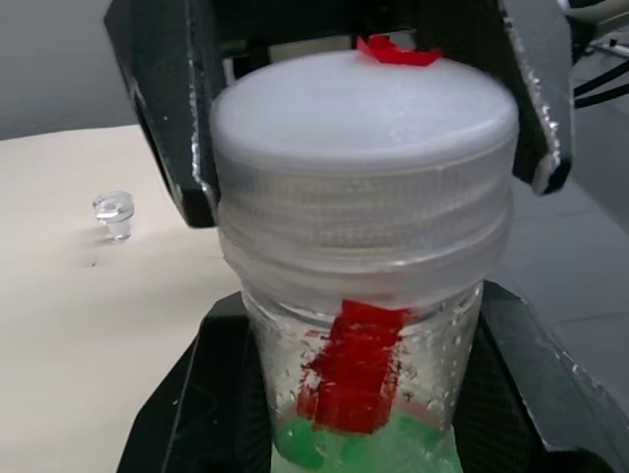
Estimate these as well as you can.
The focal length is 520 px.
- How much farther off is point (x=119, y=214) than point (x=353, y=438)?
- 0.309 meters.
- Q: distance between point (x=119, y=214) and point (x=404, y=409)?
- 0.349 meters.
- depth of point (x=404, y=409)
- 0.067 meters.
